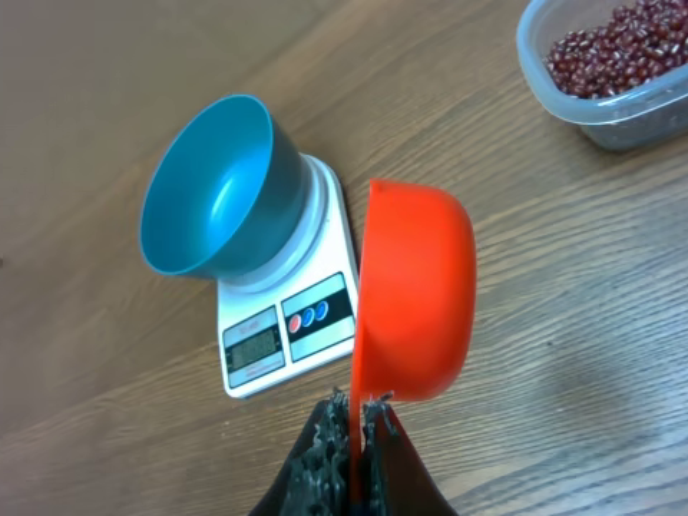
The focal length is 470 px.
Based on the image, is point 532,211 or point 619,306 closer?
point 619,306

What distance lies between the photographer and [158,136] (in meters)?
0.720

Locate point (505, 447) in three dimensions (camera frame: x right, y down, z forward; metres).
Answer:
(0.099, 0.116, 0.279)

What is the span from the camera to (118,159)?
74.9cm

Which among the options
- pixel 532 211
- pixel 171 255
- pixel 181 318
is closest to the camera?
pixel 532 211

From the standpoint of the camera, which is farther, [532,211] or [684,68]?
[532,211]

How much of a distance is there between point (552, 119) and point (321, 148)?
0.761 ft

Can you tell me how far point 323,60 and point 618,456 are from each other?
48.4cm

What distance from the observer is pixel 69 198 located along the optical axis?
0.811 meters

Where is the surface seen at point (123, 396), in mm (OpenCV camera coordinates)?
(-249, 157, 539)

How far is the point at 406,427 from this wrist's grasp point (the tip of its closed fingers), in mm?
245

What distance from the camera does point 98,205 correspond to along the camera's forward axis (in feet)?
2.561

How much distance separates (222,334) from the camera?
1.439 ft

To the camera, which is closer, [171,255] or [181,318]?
[171,255]

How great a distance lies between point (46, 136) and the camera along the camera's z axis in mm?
700

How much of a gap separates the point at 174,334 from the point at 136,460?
131 mm

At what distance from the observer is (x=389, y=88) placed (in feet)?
1.500

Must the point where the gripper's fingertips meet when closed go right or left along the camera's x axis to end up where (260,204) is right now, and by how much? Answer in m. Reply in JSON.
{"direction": "left", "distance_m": 0.066}

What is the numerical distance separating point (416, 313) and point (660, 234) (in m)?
0.244

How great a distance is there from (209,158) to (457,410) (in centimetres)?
32.9

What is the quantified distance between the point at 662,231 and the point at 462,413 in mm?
167

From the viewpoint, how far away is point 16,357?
753mm

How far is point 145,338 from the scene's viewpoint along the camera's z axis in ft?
1.814

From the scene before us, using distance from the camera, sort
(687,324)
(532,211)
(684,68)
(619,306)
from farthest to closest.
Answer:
(532,211) → (619,306) → (687,324) → (684,68)

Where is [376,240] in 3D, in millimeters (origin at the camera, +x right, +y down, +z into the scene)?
(7, -4, 101)

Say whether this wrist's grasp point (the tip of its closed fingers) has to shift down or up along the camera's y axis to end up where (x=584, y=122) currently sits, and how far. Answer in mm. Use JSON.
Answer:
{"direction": "up", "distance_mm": 110}

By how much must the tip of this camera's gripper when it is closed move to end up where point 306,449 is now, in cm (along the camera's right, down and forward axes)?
(-1.0, -0.4, -2.2)
